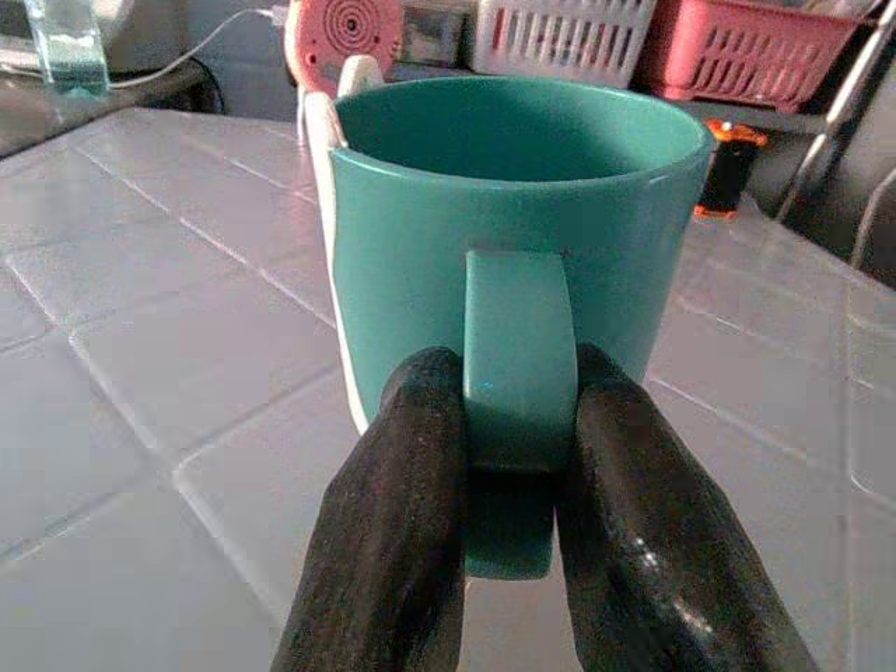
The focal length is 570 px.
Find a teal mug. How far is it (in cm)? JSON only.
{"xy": [506, 216], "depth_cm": 8.8}
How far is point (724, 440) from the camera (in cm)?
27.5
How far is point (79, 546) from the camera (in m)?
0.18
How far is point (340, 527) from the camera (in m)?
0.06
